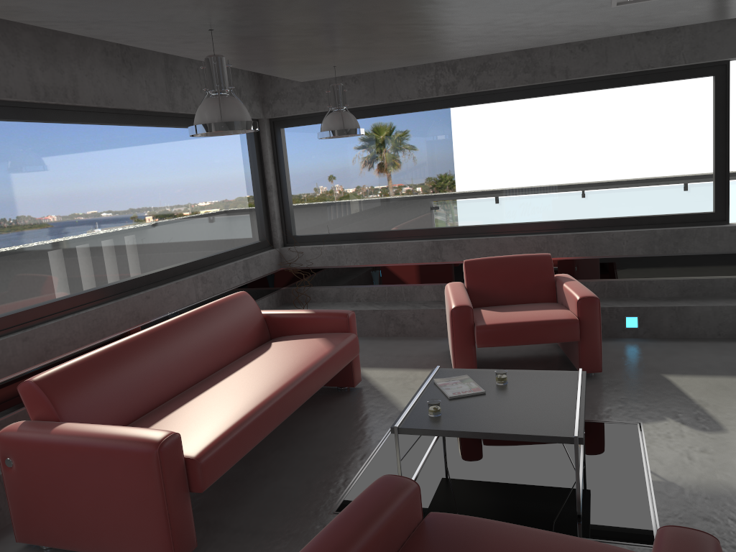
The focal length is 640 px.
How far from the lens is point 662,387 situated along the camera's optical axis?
4746 mm

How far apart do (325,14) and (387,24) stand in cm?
51

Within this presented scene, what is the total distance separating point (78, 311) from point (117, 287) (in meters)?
0.46

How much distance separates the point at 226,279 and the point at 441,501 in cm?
368

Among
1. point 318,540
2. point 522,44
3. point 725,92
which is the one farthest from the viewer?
point 725,92

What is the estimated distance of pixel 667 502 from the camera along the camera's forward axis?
10.7 feet

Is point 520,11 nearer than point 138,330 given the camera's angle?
Yes

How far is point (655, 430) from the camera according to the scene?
4.06m

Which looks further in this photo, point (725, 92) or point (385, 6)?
point (725, 92)

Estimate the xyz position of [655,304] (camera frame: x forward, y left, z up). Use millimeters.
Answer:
(5973, -2697, -266)

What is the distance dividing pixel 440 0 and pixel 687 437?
117 inches

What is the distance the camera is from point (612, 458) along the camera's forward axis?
3.76 metres

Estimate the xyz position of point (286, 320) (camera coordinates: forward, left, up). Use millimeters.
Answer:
(5342, 684, -370)

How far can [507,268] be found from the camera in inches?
228

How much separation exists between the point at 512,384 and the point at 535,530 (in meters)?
1.72

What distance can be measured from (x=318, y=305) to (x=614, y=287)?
3197 mm

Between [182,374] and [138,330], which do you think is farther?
[138,330]

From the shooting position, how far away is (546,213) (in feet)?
21.7

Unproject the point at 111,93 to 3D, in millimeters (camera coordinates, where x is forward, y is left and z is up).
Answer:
(4977, 2001, 1428)

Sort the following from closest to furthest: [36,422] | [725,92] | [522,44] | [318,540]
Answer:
[318,540] → [36,422] → [522,44] → [725,92]

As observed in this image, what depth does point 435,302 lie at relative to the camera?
6929 mm

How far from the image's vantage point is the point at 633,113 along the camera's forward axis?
6.17 m

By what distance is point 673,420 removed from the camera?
4187mm
